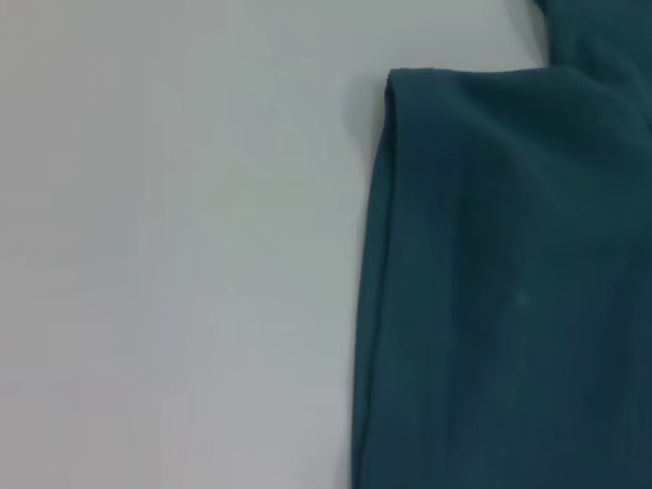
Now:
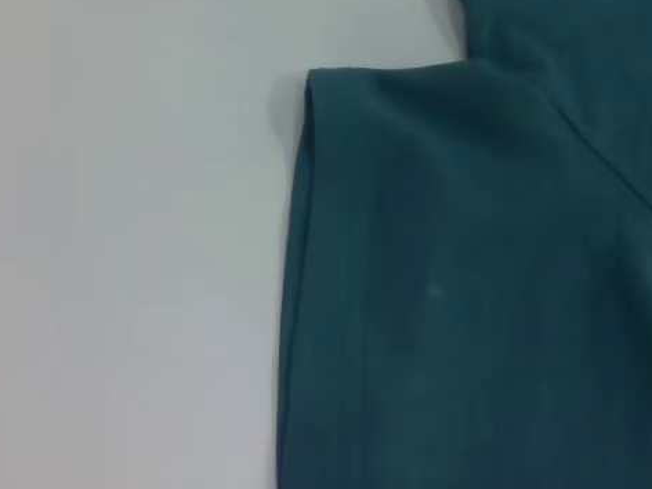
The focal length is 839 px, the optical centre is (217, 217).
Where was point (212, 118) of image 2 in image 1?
[288, 116]
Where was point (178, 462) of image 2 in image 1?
[255, 463]
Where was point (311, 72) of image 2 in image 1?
[392, 72]
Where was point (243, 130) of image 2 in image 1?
[321, 130]
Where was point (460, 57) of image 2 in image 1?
[543, 64]
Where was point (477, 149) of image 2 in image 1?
[565, 158]
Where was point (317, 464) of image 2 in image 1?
[400, 474]
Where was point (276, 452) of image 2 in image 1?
[357, 459]
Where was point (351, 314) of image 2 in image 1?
[435, 320]
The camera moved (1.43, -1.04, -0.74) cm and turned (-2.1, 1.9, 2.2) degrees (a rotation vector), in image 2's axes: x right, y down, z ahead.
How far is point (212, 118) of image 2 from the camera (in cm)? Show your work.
Match in image 1: (288, 116)
Lens distortion: small
With the camera's turn undone = (288, 116) rotated by (2.1, -1.9, -2.2) degrees = (256, 83)
Shift in x = 256 - 212 = 44 px
Pixels from centre = 256 - 217 = 39 px
Depth = (focal length * move right - pixels from centre * move ahead) / shift = (839 * 1.43 - 39 * (-0.74)) / 44 = (1199.77 - (-28.86)) / 44 = 1228.63 / 44 = 27.9 cm
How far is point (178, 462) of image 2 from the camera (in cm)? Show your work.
Match in image 1: (255, 463)
Lens distortion: small
With the camera's turn undone = (255, 463) rotated by (2.1, -1.9, -2.2) degrees = (236, 429)
Shift in x = 236 - 178 = 58 px
Pixels from centre = 236 - 217 = 19 px
Depth = (focal length * move right - pixels from centre * move ahead) / shift = (839 * 1.43 - 19 * (-0.74)) / 58 = (1199.77 - (-14.06)) / 58 = 1213.83 / 58 = 20.9 cm
